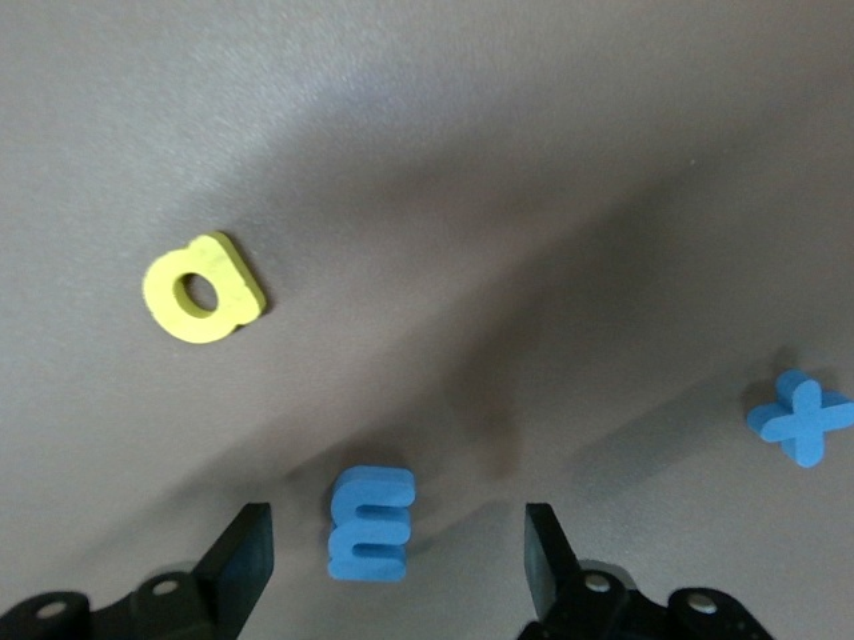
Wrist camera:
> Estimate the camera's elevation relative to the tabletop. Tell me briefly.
It's 135 millimeters up.
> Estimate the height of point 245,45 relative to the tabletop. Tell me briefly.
Its height is 0 millimeters.
